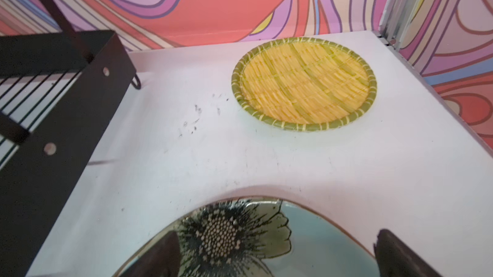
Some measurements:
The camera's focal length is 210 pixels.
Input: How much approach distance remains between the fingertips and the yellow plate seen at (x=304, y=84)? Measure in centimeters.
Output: Roughly 21.0 centimeters.
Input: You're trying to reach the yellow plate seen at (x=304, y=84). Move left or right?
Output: Right.
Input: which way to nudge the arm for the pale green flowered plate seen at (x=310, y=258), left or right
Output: Right.
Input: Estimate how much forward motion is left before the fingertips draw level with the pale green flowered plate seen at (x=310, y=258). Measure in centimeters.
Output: Roughly 2.8 centimeters.
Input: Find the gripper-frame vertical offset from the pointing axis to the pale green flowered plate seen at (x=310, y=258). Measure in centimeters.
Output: 5.7 centimeters down.
